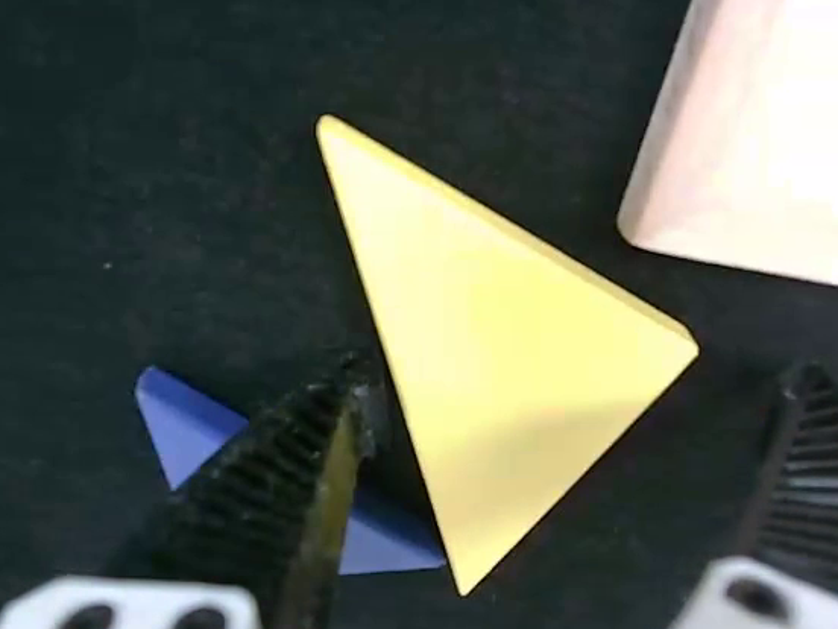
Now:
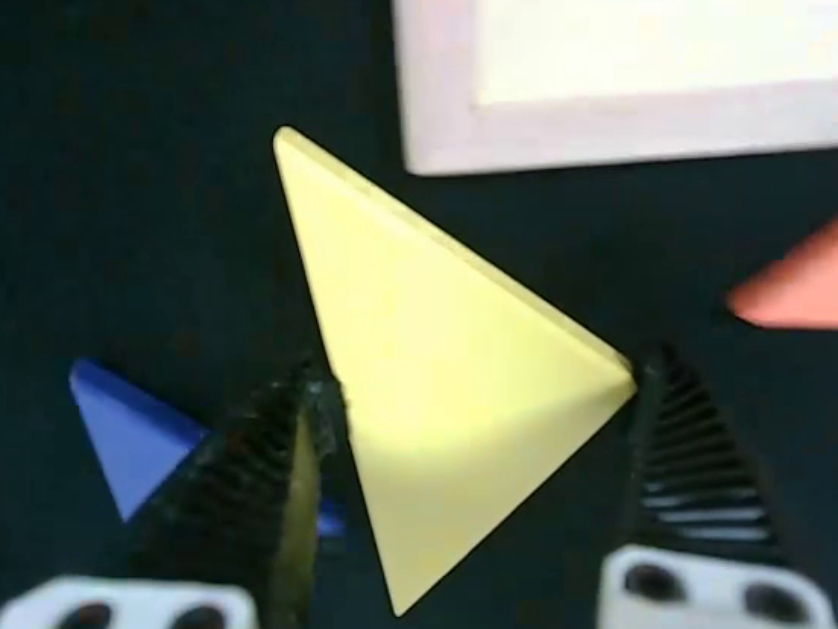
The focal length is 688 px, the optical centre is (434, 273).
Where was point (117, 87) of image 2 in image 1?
[325, 57]
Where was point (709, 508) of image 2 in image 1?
on the gripper
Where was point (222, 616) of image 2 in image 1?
on the gripper
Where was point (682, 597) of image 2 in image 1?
on the gripper
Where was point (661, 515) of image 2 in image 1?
on the gripper
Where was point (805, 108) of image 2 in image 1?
out of view
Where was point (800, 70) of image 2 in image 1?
out of view
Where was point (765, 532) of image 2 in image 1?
on the gripper
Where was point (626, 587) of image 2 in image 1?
on the gripper
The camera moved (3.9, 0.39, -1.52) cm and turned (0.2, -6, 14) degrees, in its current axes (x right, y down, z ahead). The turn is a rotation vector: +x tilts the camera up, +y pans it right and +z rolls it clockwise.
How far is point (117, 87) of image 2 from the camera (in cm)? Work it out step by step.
In image 1: (325, 57)
Lens distortion: small
Without the rotation = (325, 57) rotated by (-0.2, 6, -14) degrees = (350, 86)
Shift in x = 350 - 117 = 233 px
Pixels from centre = 350 - 434 = -84 px
Depth = (focal length * move right - pixels from centre * move ahead) / shift = (688 * 3.9 - (-84) * (-1.52)) / 233 = (2683.2 - 127.68) / 233 = 2555.52 / 233 = 11.0 cm
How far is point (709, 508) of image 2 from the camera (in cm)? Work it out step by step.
In image 1: it moves with the camera, so can't triangulate
Depth: about 8.6 cm
